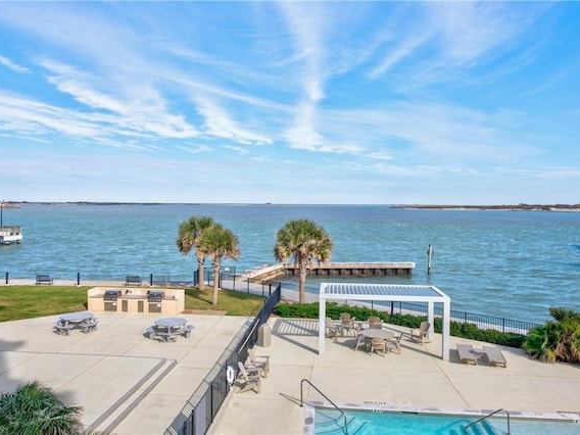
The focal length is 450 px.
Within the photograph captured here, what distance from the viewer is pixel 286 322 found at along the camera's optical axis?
20.5 m

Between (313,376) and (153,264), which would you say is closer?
(313,376)

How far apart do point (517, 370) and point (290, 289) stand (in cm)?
1616

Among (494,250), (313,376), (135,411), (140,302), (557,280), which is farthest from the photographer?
(494,250)

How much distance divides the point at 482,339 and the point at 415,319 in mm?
3005

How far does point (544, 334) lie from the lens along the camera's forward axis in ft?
51.2

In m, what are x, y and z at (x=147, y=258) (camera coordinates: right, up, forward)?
(-18.50, -5.40, 58.41)

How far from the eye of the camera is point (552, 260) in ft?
204

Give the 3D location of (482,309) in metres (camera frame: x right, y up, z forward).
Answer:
(14.46, -6.95, 33.27)

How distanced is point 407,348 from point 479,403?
4.79 meters

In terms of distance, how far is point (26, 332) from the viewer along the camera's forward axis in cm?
1802

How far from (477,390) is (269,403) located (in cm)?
597

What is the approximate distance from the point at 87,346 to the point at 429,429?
12.1 metres

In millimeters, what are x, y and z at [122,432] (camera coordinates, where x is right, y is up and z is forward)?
(-3770, -4832, 10101)

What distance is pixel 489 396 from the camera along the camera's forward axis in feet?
40.0

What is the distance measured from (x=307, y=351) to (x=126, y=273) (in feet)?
119

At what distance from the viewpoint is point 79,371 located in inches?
542

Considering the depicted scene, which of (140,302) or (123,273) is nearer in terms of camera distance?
(140,302)

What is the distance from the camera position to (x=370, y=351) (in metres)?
15.9

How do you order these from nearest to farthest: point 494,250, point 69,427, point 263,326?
1. point 69,427
2. point 263,326
3. point 494,250

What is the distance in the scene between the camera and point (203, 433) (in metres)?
9.58

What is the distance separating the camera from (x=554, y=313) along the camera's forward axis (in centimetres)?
1601
